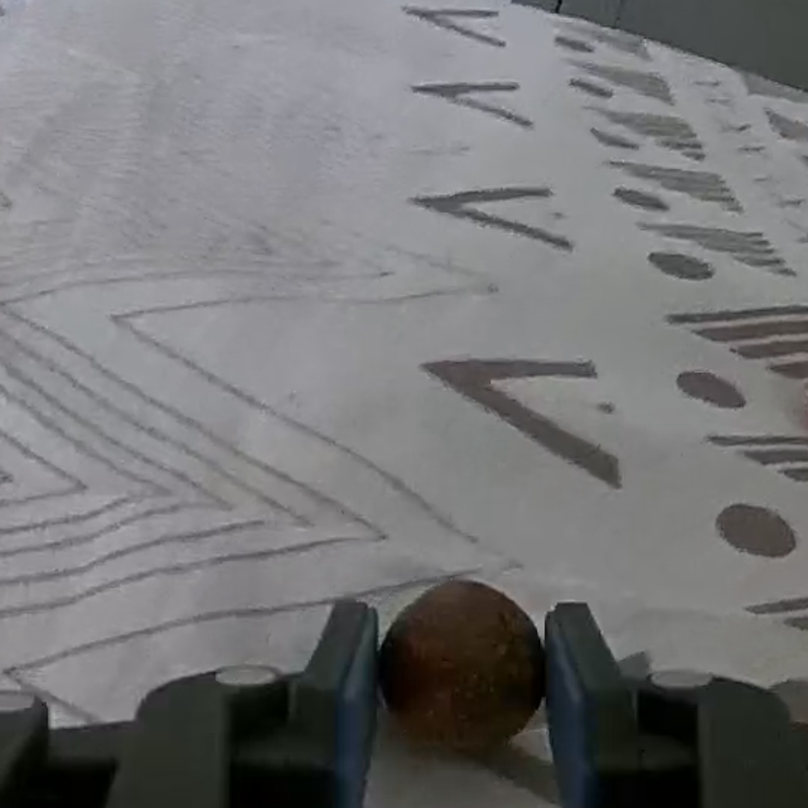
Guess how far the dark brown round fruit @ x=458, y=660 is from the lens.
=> Around 138 millimetres.
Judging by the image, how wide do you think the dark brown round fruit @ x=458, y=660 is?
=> I'd put it at 22 millimetres.
